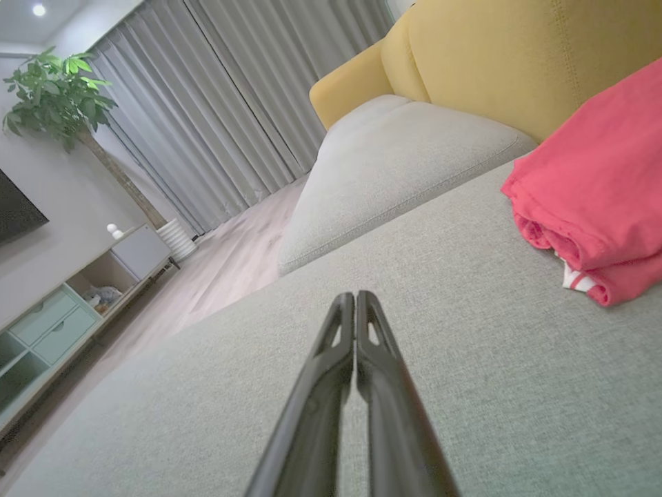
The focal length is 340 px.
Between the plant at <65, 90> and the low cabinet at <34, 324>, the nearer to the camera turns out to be the low cabinet.
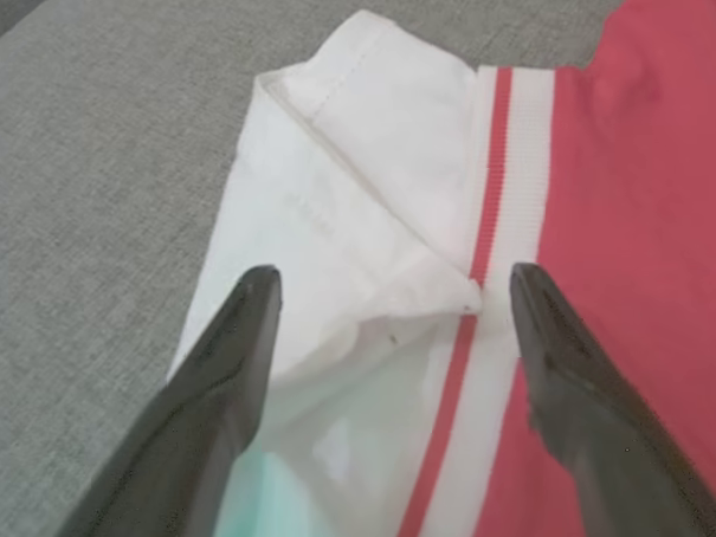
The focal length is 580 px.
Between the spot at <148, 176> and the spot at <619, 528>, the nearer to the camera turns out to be the spot at <619, 528>.
